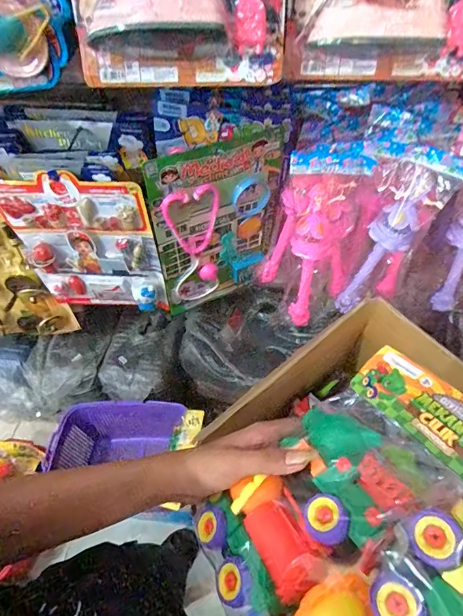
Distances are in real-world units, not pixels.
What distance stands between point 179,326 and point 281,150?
2.478 ft

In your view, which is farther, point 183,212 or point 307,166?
point 183,212

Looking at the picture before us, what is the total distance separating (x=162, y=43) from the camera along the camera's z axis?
1.338 feet

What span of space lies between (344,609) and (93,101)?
94.1 cm

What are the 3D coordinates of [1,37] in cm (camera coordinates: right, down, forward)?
(-29.7, -35.0, 49.0)

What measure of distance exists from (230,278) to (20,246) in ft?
1.624

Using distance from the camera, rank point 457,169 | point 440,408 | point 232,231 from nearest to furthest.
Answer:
point 440,408 → point 457,169 → point 232,231

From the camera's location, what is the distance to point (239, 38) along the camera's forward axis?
404 mm

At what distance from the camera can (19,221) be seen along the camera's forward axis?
80.9 cm

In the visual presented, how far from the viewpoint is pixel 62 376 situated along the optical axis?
1267 mm

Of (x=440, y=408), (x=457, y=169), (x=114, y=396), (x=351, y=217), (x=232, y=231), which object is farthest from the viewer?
(x=114, y=396)

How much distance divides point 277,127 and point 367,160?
0.177m

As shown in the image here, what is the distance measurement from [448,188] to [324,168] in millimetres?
199

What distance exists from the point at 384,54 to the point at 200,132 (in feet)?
1.285

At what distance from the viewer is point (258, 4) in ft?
1.272

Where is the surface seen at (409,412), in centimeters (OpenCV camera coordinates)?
(16.2, 9.5, 34.3)

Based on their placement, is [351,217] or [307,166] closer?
[307,166]

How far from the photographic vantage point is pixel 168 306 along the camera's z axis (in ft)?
3.149

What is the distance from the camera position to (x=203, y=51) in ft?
1.393

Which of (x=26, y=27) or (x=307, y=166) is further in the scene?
(x=307, y=166)

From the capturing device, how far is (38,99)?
31.61 inches

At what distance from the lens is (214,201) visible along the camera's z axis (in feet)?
2.480

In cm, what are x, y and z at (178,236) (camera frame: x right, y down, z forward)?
(-10.8, -14.8, 78.1)
